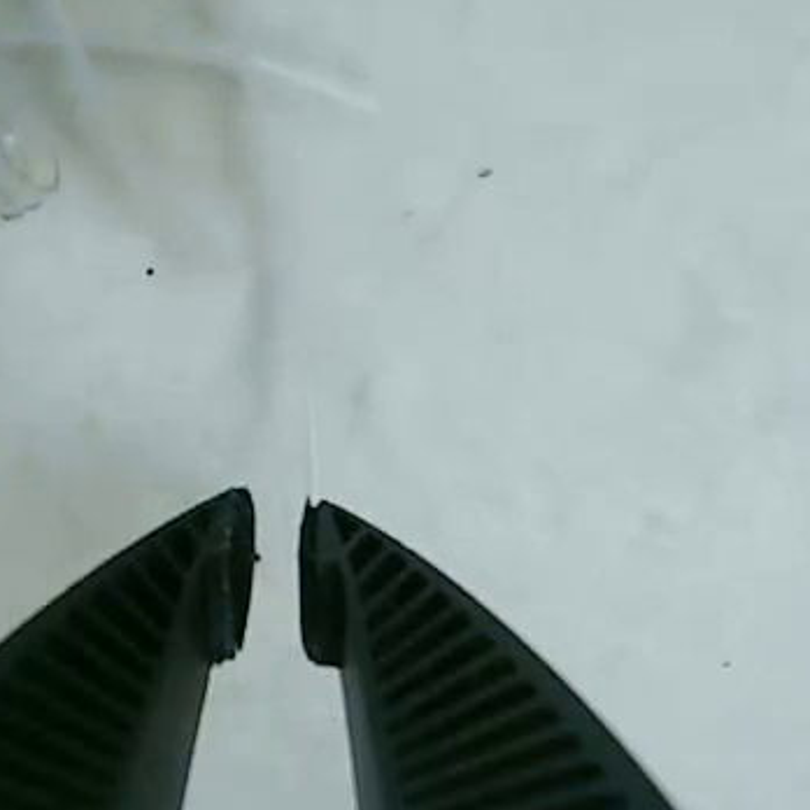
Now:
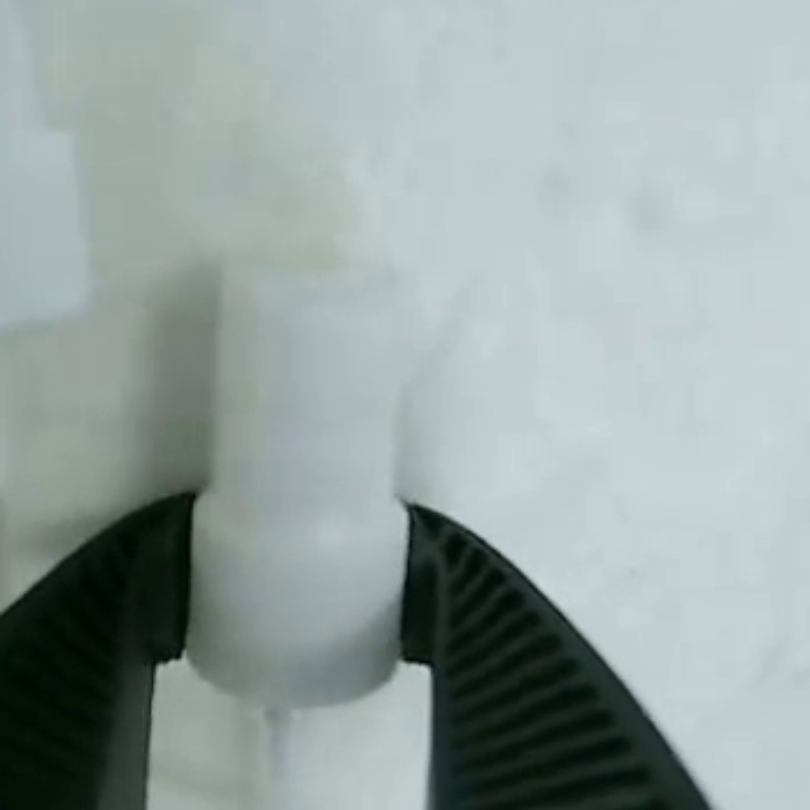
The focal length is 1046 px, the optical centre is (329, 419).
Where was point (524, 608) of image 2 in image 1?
on the gripper
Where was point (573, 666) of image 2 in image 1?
on the gripper
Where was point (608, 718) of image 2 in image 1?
on the gripper
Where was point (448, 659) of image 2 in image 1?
on the gripper
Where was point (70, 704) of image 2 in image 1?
on the gripper
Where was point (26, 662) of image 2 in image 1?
on the gripper
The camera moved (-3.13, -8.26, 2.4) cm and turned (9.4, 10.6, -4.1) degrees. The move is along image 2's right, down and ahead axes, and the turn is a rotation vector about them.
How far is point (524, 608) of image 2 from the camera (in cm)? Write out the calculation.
Match in image 1: it moves with the camera, so can't triangulate
Depth by eye ≈ 11.3 cm
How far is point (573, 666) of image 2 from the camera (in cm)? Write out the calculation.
Match in image 1: it moves with the camera, so can't triangulate
Depth by eye ≈ 10.4 cm
